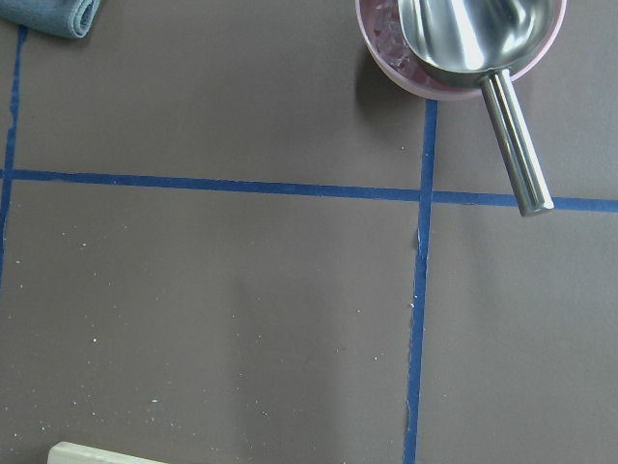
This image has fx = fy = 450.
Prompt: Depth-wise, which is further back, the surface at (67, 46) or the pink bowl at (425, 89)?
(A) the surface at (67, 46)
(B) the pink bowl at (425, 89)
Response: (A)

Prompt: Tell me the distance between the camera and the steel scoop at (472, 29).
(A) 8cm
(B) 15cm
(C) 31cm
Response: (C)

Prompt: farther from camera: the surface at (519, 51) or the surface at (370, 198)?
(A) the surface at (519, 51)
(B) the surface at (370, 198)
Response: (B)

Prompt: The steel scoop at (472, 29) to the surface at (438, 226), how far?
(A) 30cm
(B) 115cm
(C) 59cm
(D) 16cm
Response: (D)

